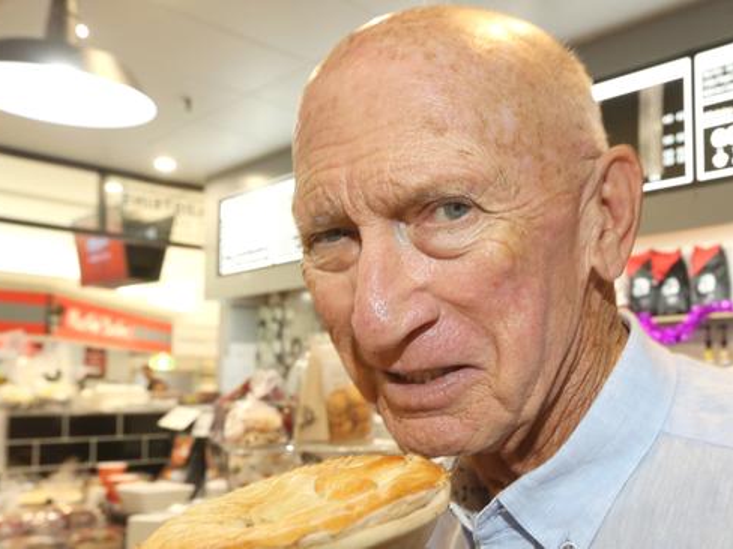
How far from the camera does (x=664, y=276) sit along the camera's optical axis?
4.08 metres

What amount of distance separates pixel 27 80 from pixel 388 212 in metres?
2.57

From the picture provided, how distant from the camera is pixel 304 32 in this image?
441cm

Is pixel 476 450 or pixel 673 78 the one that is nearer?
pixel 476 450

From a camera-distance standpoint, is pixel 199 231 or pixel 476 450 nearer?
pixel 476 450

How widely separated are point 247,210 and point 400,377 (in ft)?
17.0

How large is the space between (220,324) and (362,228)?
22.2 feet

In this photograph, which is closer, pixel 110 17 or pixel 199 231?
pixel 110 17

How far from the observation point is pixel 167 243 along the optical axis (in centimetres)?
639

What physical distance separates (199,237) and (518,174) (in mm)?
7916

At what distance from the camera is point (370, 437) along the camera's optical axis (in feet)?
7.56

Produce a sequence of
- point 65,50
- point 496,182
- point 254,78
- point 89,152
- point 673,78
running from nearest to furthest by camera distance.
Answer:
1. point 496,182
2. point 65,50
3. point 673,78
4. point 254,78
5. point 89,152

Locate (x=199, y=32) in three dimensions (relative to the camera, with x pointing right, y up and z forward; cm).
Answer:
(-95, 138, 448)

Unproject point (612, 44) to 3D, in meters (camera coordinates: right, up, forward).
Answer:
(1.38, 1.29, 4.33)

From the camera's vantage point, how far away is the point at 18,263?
35.5 feet

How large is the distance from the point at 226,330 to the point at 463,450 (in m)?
6.70

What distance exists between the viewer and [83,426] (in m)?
4.41

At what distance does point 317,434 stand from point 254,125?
419cm

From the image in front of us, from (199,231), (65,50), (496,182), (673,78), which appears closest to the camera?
(496,182)

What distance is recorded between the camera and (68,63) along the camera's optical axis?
2.83 metres

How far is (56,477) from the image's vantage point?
3.44 meters

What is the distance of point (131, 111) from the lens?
3251 millimetres

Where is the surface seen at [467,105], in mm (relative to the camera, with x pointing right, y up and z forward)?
(117, 195, 895)
